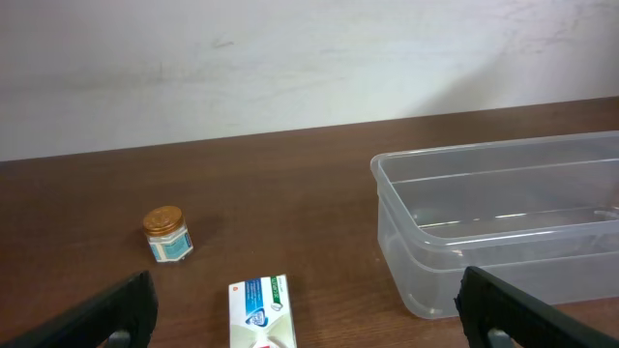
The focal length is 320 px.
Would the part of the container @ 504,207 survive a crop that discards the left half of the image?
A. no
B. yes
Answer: B
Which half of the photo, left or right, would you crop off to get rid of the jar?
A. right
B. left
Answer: B
